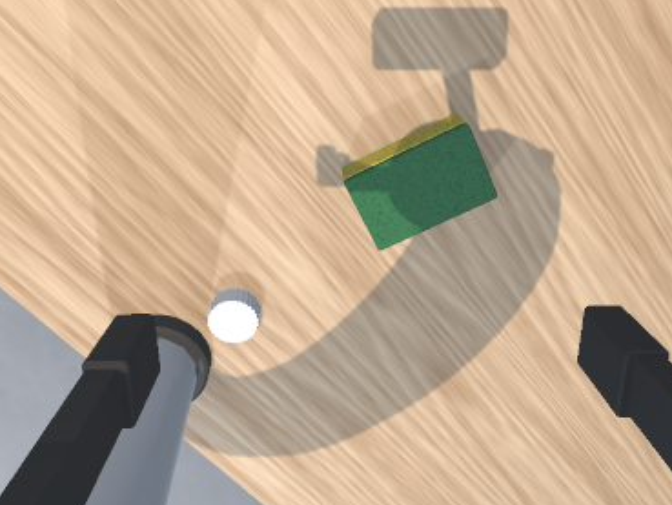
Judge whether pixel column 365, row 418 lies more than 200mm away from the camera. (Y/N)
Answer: Y.
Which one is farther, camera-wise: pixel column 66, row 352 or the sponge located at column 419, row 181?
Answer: Pixel column 66, row 352.
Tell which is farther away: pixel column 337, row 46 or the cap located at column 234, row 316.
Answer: The cap located at column 234, row 316.
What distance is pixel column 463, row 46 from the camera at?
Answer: ~395mm.
